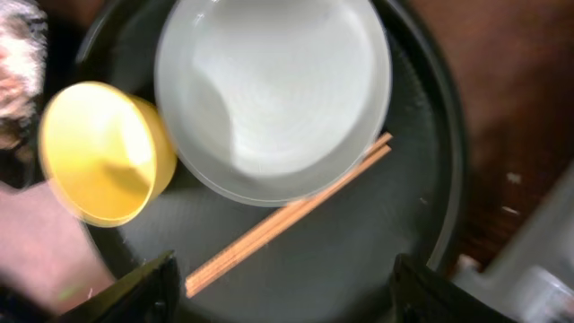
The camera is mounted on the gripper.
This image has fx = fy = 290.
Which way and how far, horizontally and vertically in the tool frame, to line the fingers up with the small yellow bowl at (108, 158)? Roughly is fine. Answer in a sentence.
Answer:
To line the gripper up with the small yellow bowl at (108, 158) in its own frame, it should move 18 cm left and 5 cm down.
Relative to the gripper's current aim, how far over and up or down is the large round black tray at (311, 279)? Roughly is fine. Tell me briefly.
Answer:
2 cm right and 14 cm down, then it's aligned.
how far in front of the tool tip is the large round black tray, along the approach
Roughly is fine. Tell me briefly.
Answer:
12 cm along the approach axis.
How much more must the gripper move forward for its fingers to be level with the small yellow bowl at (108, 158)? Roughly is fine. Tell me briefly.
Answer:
20 cm along the approach axis.
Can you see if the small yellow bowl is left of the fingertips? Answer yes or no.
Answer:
Yes.
